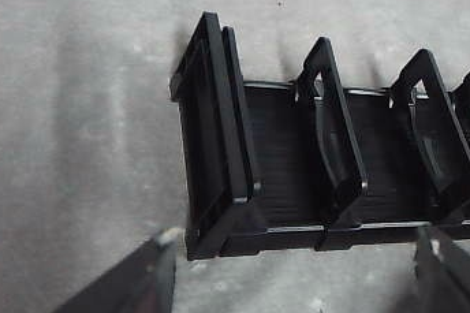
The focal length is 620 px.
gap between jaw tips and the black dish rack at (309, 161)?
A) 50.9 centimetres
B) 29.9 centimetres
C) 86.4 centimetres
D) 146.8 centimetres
B
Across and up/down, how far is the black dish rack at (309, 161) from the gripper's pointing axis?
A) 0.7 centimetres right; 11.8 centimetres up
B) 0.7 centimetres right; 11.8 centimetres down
B
